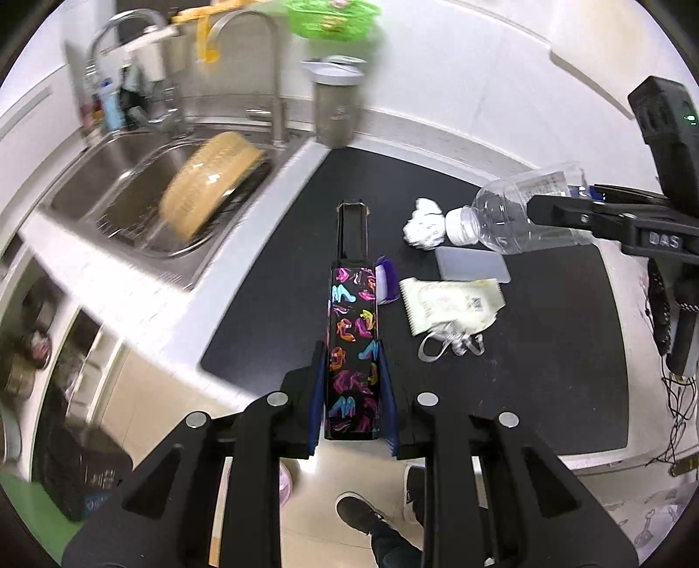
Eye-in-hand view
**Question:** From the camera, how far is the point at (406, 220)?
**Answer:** From the viewpoint of this photo, the point at (406, 220) is 372 millimeters away.

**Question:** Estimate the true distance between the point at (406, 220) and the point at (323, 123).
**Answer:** The 3D distance between the point at (406, 220) and the point at (323, 123) comes to 238 millimeters.

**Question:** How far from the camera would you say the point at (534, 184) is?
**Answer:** The range from the camera to the point at (534, 184) is 138 millimeters.

